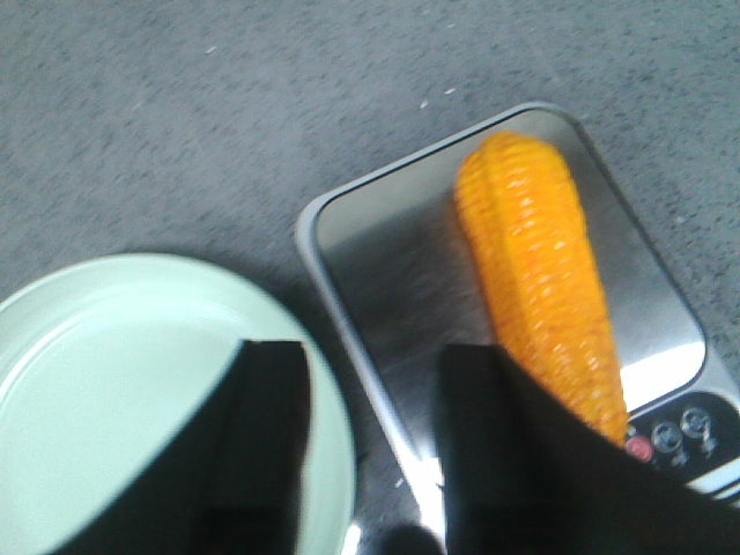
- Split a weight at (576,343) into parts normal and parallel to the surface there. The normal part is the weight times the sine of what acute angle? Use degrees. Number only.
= 80
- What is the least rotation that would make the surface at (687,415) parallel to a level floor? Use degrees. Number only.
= 15
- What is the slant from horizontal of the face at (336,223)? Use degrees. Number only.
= 14
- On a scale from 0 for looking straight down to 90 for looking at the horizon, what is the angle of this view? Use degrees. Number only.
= 12
